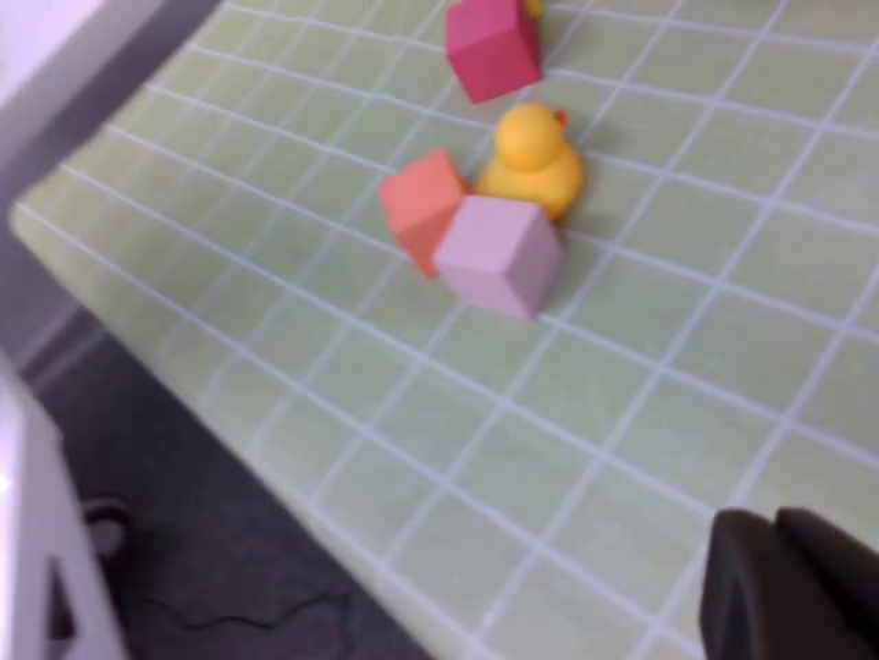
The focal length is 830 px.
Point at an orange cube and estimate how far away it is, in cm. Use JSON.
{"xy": [423, 206], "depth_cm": 36.5}
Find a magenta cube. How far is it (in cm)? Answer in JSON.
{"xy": [491, 48], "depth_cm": 41.5}
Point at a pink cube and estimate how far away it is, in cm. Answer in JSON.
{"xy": [499, 253], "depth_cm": 32.9}
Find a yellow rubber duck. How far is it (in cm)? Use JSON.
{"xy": [536, 164], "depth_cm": 35.5}
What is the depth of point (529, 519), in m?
0.306
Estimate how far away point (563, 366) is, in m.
0.333
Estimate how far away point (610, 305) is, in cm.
33.8
